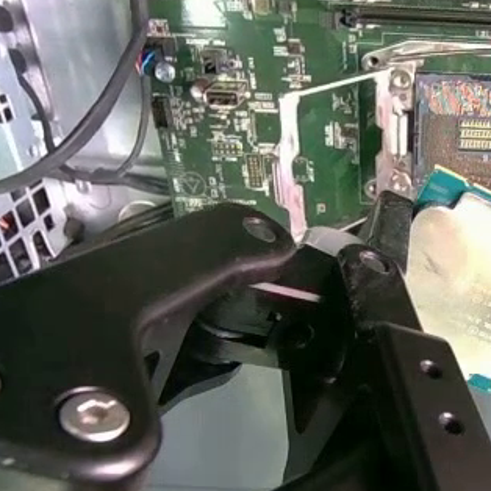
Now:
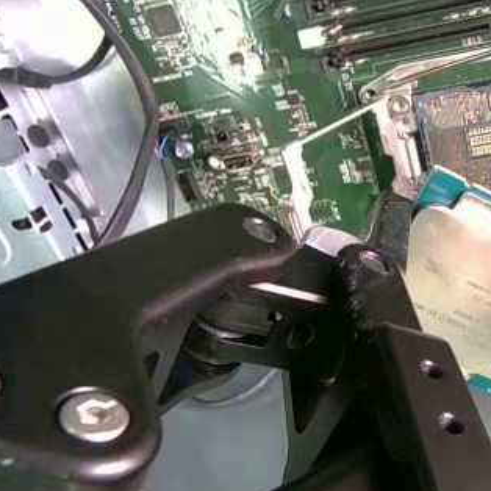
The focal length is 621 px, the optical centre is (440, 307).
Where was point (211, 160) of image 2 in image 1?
[193, 90]
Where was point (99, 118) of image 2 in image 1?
[76, 16]
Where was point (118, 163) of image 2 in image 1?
[86, 69]
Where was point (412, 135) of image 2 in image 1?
[406, 113]
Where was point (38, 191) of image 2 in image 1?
[4, 78]
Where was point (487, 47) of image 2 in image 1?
out of view
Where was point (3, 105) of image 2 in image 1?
out of view
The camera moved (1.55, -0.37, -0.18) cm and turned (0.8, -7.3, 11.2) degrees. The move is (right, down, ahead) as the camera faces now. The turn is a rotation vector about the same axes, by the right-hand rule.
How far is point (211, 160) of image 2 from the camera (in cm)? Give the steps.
In image 1: (193, 90)
Lens distortion: small
Without the rotation = (193, 90) rotated by (-0.8, 7.3, -11.2) degrees = (247, 151)
Parallax in x = 247 - 211 = 36 px
Pixels from centre = 247 - 440 = -193 px
Depth = (focal length * move right - pixels from centre * move ahead) / parallax = (621 * 1.55 - (-193) * (-0.18)) / 36 = (962.55 - 34.74) / 36 = 927.81 / 36 = 25.8 cm
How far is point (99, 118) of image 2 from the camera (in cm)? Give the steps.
In image 1: (76, 16)
Lens distortion: too large to triangulate
Depth by eye ~ 28.0 cm
